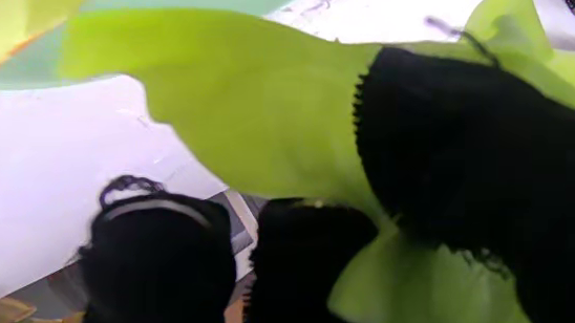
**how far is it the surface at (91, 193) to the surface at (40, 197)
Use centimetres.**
4.3 cm.

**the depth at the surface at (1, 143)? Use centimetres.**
21.3 cm.

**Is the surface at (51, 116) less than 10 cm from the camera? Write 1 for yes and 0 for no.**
0

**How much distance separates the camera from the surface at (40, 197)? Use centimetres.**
28.7 cm.

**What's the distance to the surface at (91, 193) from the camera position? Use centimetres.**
32.8 cm.

